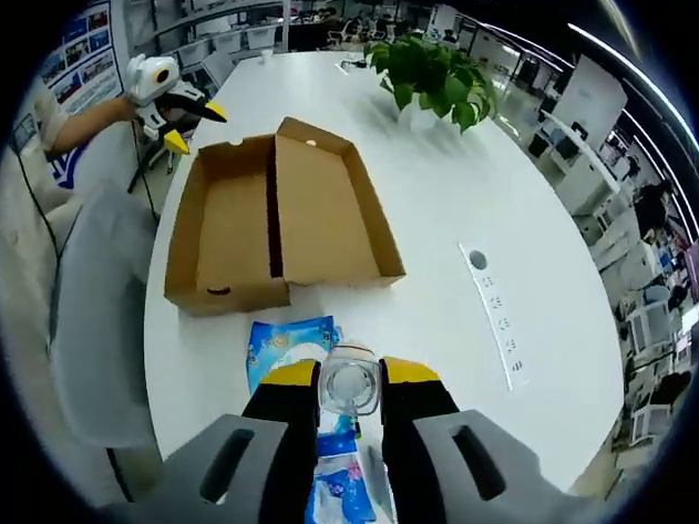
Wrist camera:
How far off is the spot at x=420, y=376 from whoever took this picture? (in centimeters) 8.4 cm
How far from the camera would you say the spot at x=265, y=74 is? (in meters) 0.773 m
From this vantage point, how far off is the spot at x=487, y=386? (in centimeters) 28.2 cm
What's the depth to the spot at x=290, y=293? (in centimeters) 32.5 cm
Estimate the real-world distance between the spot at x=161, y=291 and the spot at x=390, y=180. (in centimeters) 48.4 cm
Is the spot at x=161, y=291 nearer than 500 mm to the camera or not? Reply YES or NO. YES
